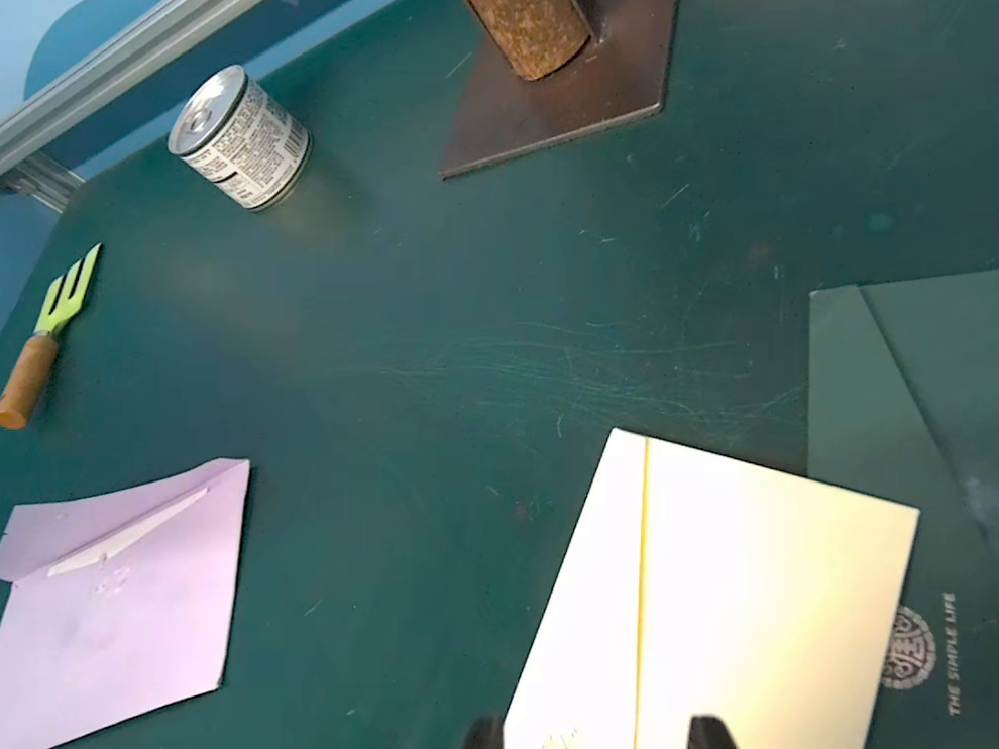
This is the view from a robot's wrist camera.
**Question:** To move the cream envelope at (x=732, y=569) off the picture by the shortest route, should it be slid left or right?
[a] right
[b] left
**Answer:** [a] right

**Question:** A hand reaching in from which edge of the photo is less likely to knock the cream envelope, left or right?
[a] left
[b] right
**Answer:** [a] left

